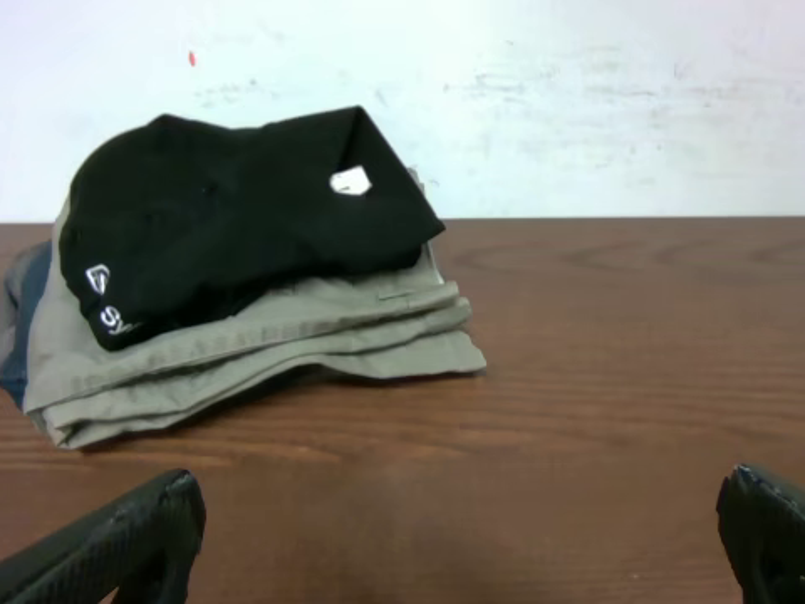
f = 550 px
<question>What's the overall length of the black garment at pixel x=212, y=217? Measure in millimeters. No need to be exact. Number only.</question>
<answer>231</answer>
